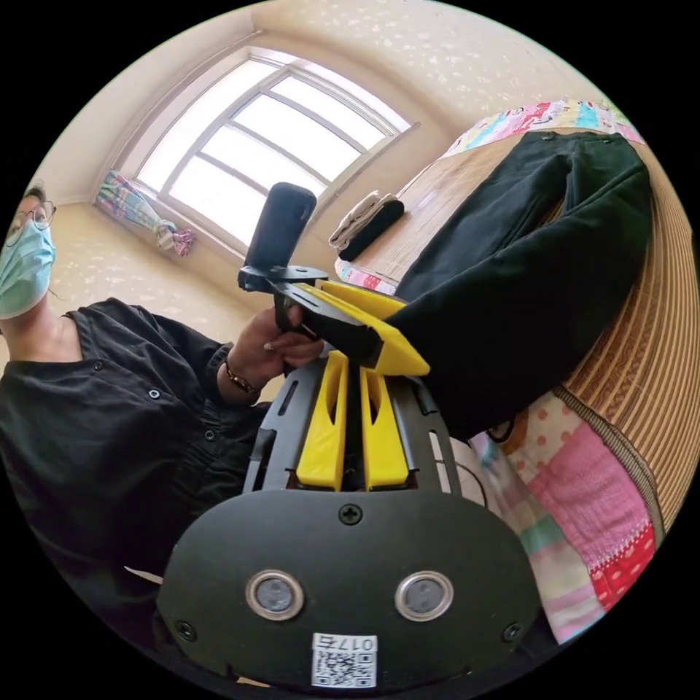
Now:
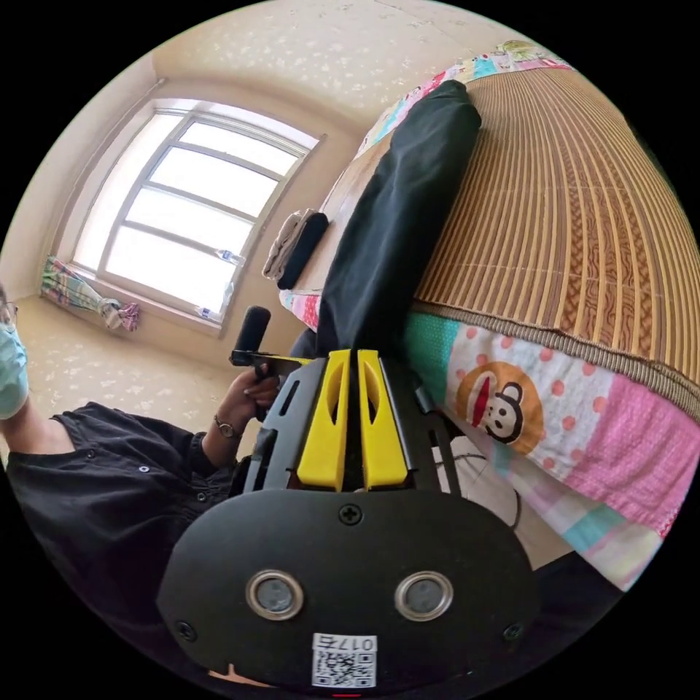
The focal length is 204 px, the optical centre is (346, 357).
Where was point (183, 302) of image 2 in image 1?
[240, 242]
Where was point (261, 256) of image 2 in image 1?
[327, 220]
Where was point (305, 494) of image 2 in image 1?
on the gripper
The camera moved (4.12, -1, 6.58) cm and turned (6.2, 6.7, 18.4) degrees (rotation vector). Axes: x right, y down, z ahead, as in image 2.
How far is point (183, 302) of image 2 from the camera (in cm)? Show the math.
Same point in image 1: (240, 242)
Lens distortion: too large to triangulate
Depth by eye ≈ 154.5 cm
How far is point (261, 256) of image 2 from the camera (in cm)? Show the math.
Same point in image 1: (327, 220)
Lens distortion: too large to triangulate
Depth by eye ≈ 161.6 cm
